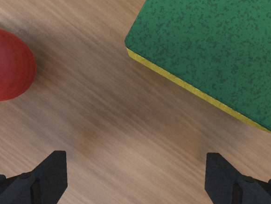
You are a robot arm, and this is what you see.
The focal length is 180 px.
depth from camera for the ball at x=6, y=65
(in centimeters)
Estimated at 9.2 centimeters.
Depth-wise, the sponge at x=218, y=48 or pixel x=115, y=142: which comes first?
That's the sponge at x=218, y=48.
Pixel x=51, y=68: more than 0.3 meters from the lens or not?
no
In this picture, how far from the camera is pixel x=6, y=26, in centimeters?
Looks like 12.4 centimeters.
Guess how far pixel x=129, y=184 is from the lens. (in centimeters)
Looks like 13.5 centimeters.
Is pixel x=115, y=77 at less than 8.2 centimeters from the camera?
no
